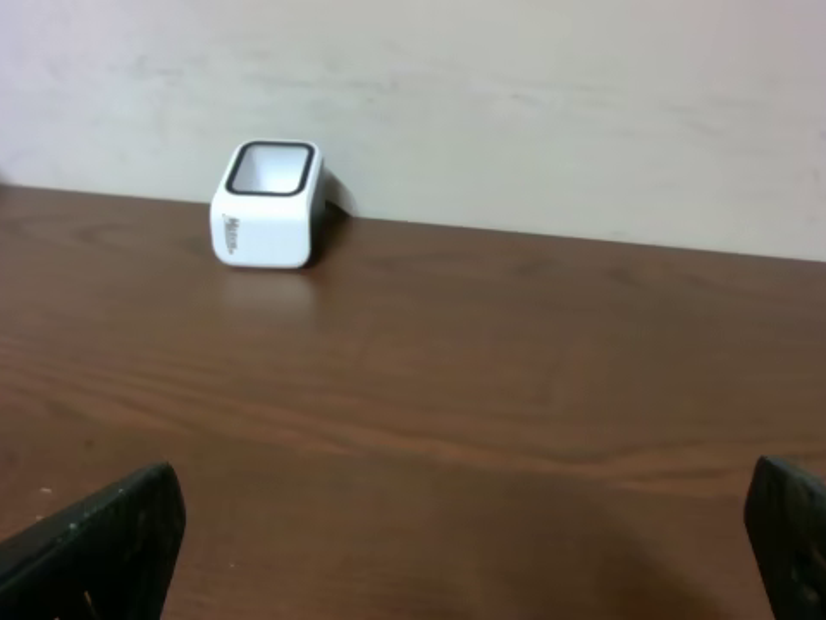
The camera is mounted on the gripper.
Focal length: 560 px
[request] How much jaw opening does the white barcode scanner require?
[reply] It measures about 9.3 cm.
[request] Report the depth value at the white barcode scanner.
[reply] Roughly 48.6 cm from the viewpoint.
